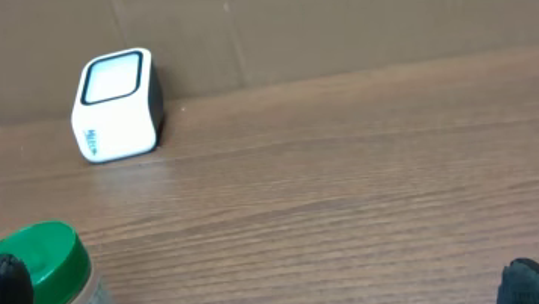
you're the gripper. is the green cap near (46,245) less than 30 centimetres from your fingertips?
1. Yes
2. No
1

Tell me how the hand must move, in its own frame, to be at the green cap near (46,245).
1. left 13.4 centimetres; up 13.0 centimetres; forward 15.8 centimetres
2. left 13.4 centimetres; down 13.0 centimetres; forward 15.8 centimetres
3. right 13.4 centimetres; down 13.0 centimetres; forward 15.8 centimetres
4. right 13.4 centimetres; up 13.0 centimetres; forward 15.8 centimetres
2

